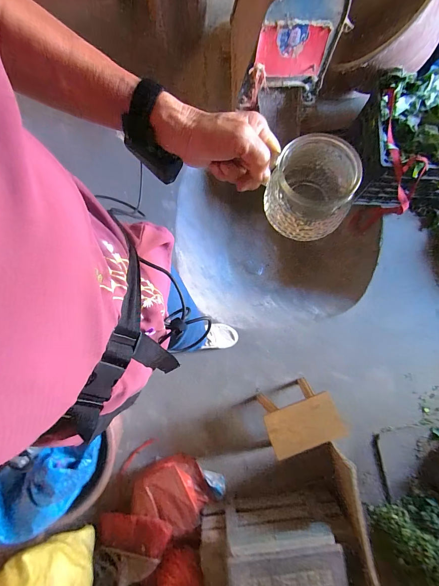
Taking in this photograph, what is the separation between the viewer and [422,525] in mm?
1038

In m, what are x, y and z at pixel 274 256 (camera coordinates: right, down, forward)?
(0.345, -0.228, 1.771)

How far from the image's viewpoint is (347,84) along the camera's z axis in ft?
4.08

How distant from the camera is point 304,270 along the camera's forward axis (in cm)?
172.1

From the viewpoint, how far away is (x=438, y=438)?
111.3cm

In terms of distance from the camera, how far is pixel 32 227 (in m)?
0.16

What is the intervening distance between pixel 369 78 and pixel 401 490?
65.19 inches

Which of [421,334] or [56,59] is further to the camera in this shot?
[421,334]

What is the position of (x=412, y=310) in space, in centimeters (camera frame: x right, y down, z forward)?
(84.2, 7.3, 123.4)

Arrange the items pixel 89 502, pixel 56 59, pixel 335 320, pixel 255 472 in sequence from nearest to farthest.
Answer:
1. pixel 56 59
2. pixel 89 502
3. pixel 255 472
4. pixel 335 320

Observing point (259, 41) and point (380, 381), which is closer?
point (259, 41)

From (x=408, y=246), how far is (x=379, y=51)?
2.590 feet

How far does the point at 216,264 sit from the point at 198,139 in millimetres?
1268

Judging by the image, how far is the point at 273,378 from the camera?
46.56 inches

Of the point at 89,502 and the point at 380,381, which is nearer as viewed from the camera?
the point at 89,502

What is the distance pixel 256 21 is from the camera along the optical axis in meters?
1.24

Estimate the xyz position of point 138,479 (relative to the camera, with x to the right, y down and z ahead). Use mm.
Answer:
(-301, 694, 1063)

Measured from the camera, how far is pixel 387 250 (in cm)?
131.7

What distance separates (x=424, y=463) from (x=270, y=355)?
696mm

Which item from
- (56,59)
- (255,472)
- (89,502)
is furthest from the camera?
(255,472)

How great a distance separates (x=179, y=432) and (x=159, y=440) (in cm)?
8.6

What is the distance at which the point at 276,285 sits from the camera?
1.56 m

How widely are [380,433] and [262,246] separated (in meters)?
1.14
